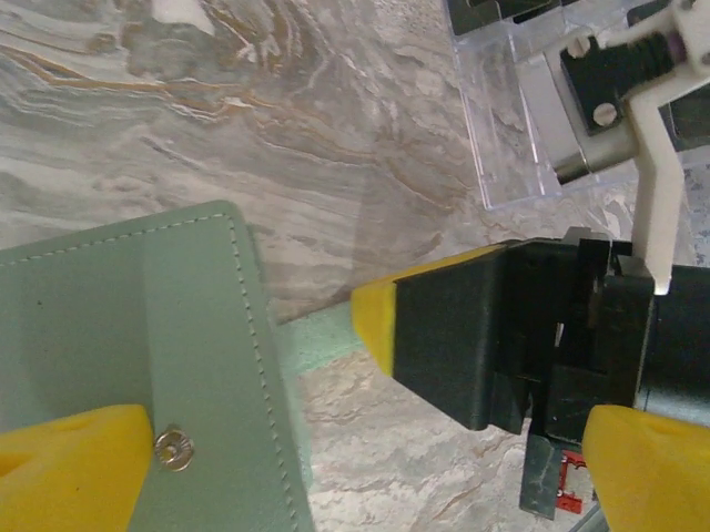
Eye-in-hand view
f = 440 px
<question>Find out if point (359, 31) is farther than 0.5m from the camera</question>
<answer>No.</answer>
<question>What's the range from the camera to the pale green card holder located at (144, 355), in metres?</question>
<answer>About 0.137m.</answer>
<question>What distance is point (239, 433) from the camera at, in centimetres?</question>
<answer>About 14.3cm.</answer>
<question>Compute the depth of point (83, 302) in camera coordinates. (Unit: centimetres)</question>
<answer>About 13.4cm.</answer>
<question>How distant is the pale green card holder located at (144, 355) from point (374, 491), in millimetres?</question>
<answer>About 115mm.</answer>
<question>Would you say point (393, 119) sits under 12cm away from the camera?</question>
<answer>No.</answer>
